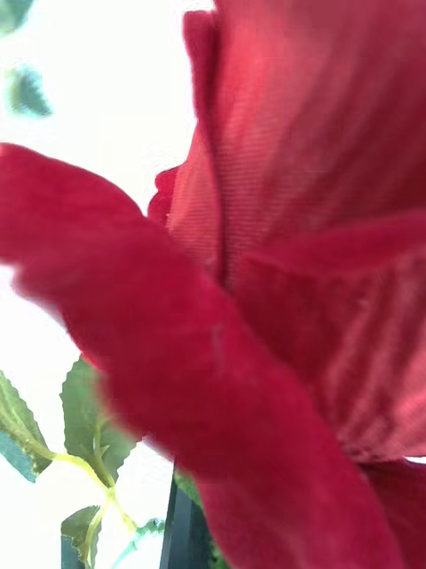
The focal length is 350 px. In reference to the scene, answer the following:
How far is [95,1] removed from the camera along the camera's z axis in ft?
0.600
